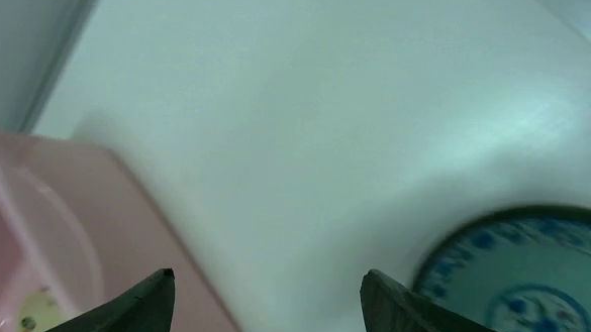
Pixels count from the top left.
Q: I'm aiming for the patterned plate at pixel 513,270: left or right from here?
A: right
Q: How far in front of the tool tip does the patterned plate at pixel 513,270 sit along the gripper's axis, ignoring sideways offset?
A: 0.051 m
